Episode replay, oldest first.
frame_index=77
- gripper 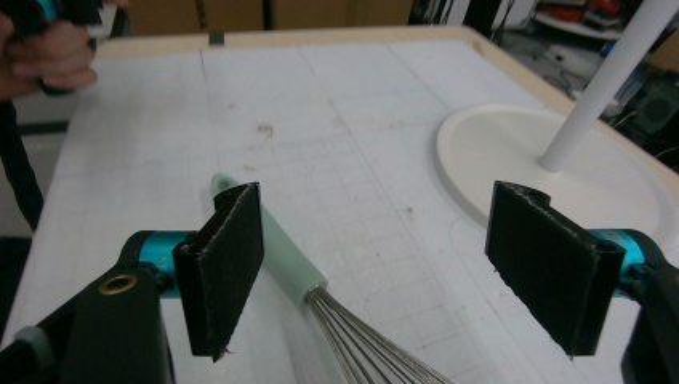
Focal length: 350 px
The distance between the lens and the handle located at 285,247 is 0.221 meters.
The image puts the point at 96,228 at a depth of 0.241 meters.
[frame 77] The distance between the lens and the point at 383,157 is 0.323 meters.
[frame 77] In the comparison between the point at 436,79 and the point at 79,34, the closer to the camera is the point at 79,34.
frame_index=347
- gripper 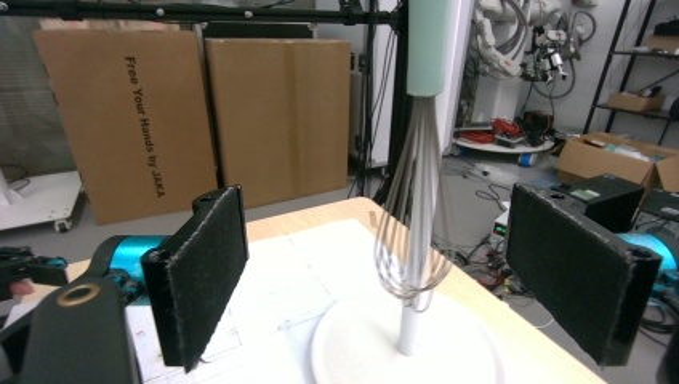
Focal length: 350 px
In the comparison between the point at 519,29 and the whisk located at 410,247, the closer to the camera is the whisk located at 410,247.
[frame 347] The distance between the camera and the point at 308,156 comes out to 2.146 meters.
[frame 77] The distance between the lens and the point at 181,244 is 0.069 meters.
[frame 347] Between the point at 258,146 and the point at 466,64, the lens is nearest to the point at 258,146.
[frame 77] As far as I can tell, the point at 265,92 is 0.383 meters from the camera.
